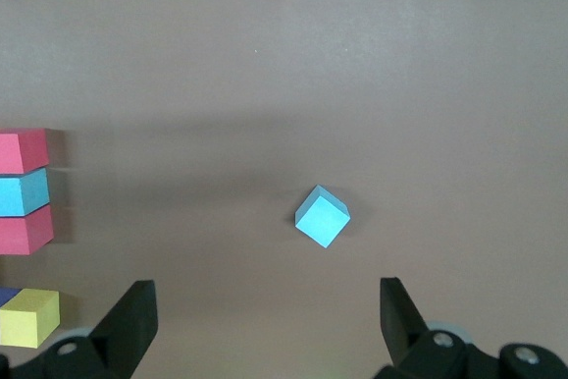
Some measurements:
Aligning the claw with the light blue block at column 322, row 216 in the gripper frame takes 55mm right and 91mm down.
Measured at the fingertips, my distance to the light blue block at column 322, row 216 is 403mm.
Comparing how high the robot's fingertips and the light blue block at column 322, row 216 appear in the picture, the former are lower.
